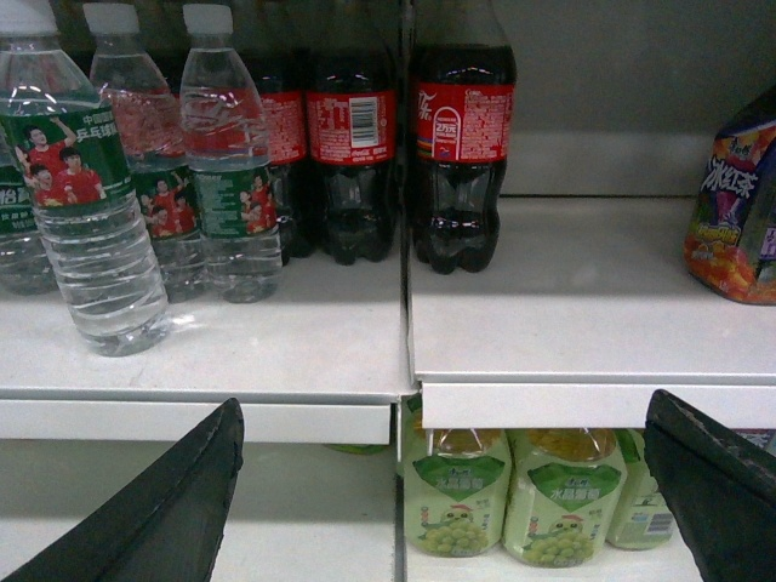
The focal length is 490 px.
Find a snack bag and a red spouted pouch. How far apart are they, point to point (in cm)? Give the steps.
Snack bag: at (570, 469), depth ≈ 39.9 cm
Red spouted pouch: at (731, 237), depth ≈ 39.1 cm
Offset across the image ≈ 23.0 cm
Depth offset = 39.9 - 39.1 = 0.8 cm
Total distance = √(offset across the image² + depth offset²) = √(23.0² + 0.8²) = 23.0 cm
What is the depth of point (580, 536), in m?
0.44
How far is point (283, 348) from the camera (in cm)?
36.7
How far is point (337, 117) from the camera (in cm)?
40.0
